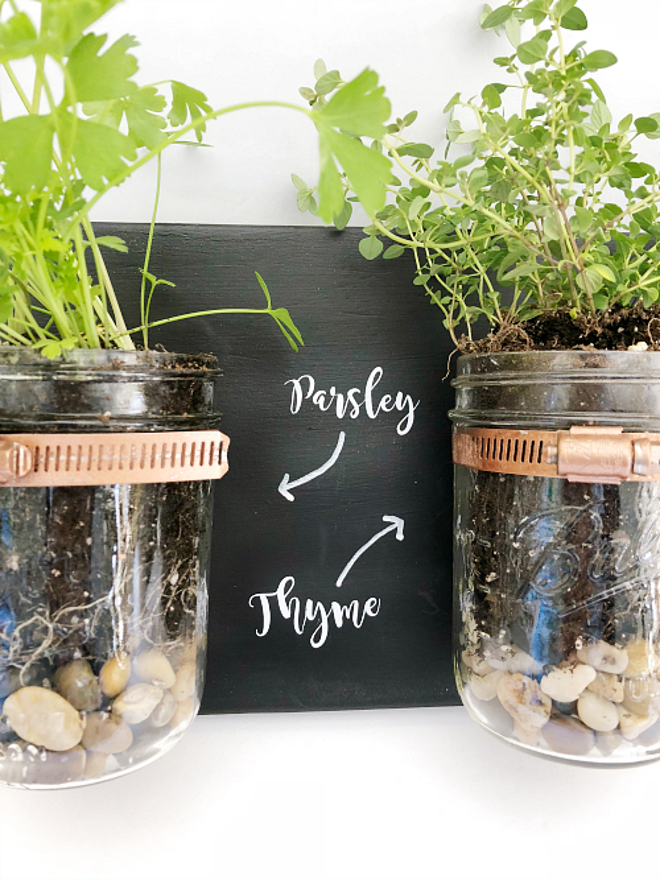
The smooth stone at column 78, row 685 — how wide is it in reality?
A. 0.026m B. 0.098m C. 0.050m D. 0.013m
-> D. 0.013m
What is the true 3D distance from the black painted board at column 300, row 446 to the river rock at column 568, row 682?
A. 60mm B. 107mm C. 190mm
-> B. 107mm
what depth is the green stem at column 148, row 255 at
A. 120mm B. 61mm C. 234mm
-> C. 234mm
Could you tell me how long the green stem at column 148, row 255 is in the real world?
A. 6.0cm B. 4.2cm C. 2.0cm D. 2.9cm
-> A. 6.0cm
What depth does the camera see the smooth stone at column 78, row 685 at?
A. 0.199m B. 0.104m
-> A. 0.199m
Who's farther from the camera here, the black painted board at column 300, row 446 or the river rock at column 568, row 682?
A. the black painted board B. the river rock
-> A. the black painted board
